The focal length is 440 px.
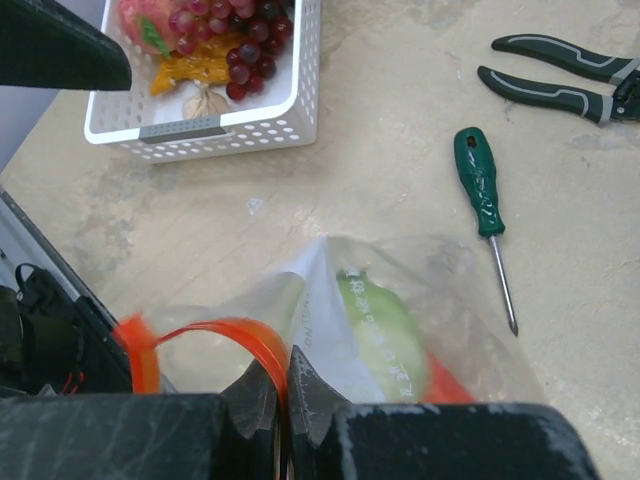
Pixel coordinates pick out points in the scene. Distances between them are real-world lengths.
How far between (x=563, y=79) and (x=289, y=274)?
0.271 m

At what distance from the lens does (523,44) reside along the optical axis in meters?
0.366

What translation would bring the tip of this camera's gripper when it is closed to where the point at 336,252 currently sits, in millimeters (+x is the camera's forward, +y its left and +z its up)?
(229, -26, 27)

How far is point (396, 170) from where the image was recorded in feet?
1.248

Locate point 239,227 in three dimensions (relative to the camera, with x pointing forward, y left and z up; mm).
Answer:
(412, 78, 12)

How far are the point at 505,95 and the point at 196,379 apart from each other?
36.1cm

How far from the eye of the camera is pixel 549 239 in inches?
13.13

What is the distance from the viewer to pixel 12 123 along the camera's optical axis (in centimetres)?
54.0

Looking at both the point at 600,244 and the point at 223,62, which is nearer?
the point at 600,244

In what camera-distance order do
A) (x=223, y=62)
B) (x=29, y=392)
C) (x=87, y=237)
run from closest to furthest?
1. (x=29, y=392)
2. (x=223, y=62)
3. (x=87, y=237)

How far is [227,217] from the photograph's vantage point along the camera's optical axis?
41.9 centimetres

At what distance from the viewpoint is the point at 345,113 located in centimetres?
40.8

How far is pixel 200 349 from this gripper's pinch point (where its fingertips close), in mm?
275

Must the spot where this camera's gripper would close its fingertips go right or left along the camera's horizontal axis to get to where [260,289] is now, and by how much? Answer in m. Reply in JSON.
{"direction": "left", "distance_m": 0.041}

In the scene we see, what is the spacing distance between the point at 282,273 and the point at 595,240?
240 millimetres

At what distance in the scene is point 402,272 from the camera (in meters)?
0.356

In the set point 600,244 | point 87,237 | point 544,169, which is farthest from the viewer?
point 87,237

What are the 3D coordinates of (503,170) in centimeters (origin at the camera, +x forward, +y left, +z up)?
(35.5, -14.5, 5.5)

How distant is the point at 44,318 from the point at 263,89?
12.08 inches

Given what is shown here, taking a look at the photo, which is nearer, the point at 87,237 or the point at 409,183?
the point at 409,183

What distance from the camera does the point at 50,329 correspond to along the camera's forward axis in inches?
15.16

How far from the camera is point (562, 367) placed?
31.2cm

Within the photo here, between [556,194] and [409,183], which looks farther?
[409,183]

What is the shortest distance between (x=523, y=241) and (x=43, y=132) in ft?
1.831

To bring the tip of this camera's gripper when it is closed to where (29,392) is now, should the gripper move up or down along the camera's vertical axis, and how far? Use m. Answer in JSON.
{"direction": "down", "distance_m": 0.101}

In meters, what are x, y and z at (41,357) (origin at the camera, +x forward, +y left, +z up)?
(0.369, 0.250, -0.106)

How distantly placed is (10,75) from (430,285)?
0.982 feet
